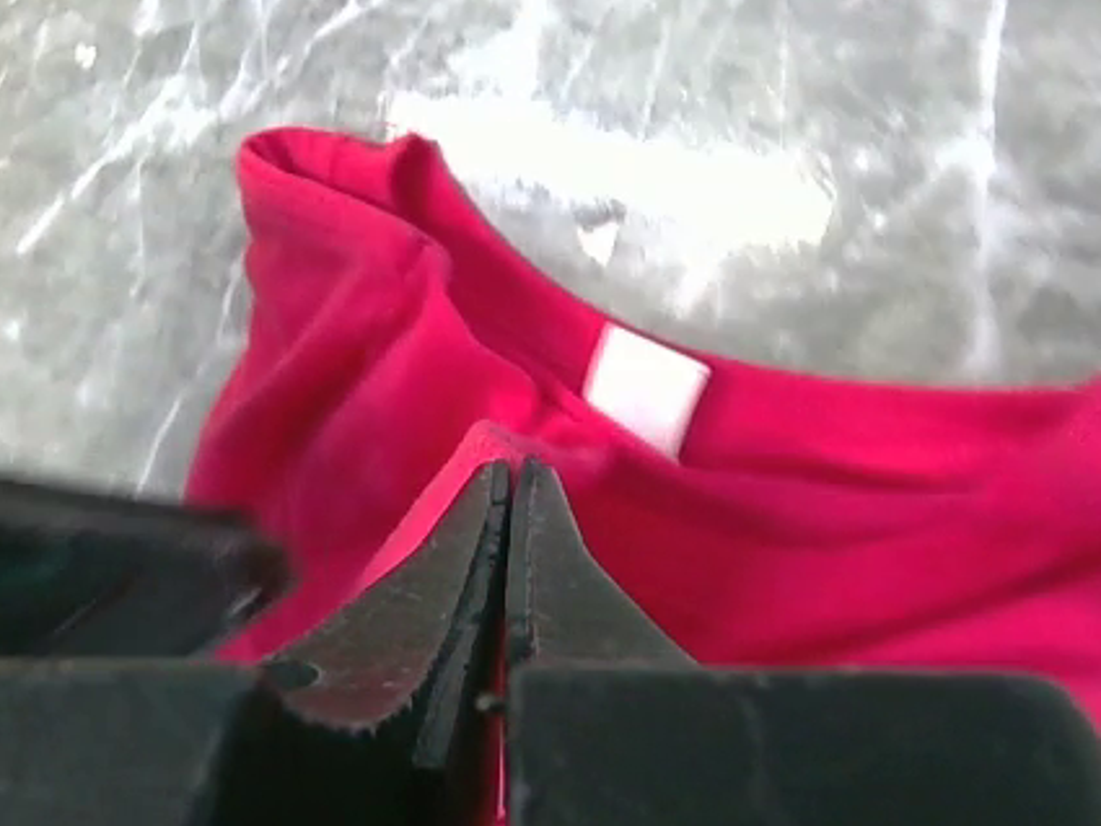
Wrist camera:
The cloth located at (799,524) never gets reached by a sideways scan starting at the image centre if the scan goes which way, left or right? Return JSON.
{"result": "left"}
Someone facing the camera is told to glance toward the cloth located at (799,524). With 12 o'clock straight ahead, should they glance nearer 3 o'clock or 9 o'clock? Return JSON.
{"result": "9 o'clock"}
